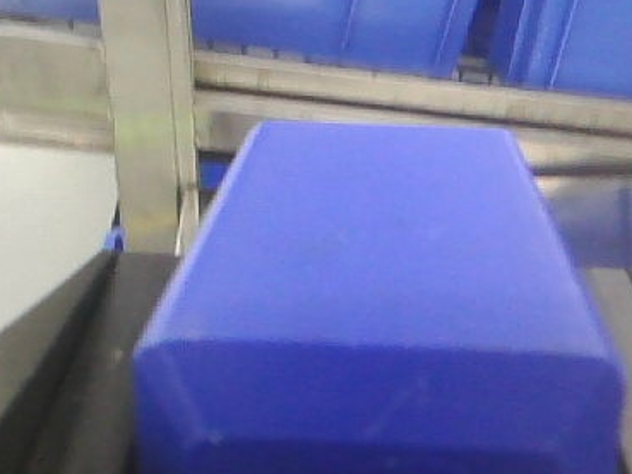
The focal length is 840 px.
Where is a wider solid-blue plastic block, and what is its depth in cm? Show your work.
Position in the image: (379, 370)
Edges: (137, 353), (614, 353)
Span in pixels = 614 - 137 = 477 px
Physical span ≈ 4.0 cm
Distance = focal length · physical span / span in pixels = 840 · 4.0 / 477 = 7.0 cm
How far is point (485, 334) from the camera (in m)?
0.072
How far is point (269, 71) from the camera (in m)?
0.720
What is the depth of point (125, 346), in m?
0.094
